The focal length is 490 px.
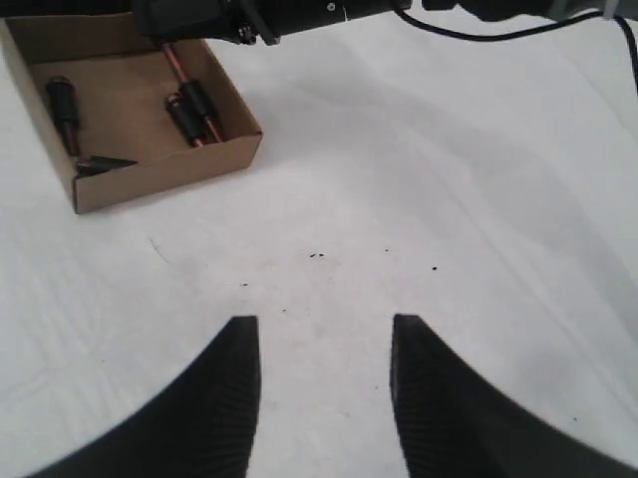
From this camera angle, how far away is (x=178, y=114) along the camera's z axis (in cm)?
43.2

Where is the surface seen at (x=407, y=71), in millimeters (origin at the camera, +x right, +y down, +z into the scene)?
(109, -182, 613)

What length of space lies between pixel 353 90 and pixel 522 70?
0.309 meters

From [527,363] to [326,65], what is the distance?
0.374 meters

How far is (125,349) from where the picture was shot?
0.337 m

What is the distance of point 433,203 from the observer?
1.689 ft

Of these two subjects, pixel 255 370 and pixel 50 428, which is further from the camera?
pixel 50 428

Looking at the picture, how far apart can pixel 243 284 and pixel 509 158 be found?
0.381 m

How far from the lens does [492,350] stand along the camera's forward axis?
0.448 m

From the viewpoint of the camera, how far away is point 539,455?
0.209ft

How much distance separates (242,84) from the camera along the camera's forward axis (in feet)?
1.636

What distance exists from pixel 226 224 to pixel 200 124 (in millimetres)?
94

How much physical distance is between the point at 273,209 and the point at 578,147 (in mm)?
462

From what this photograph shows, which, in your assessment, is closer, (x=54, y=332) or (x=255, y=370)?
(x=255, y=370)

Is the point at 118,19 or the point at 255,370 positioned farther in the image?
the point at 118,19

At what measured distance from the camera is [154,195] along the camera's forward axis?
1.314 feet

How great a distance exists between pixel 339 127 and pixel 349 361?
0.245m

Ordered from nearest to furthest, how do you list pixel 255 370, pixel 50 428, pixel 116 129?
pixel 255 370, pixel 50 428, pixel 116 129

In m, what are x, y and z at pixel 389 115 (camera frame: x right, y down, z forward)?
(0.079, -0.117, 0.560)

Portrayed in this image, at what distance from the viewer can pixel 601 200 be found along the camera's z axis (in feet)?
2.060

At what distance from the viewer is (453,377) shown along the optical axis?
86 mm

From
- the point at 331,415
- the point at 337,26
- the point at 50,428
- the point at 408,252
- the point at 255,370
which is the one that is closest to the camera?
the point at 255,370

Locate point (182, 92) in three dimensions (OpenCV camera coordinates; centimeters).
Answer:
(-12.2, -11.2, 44.1)
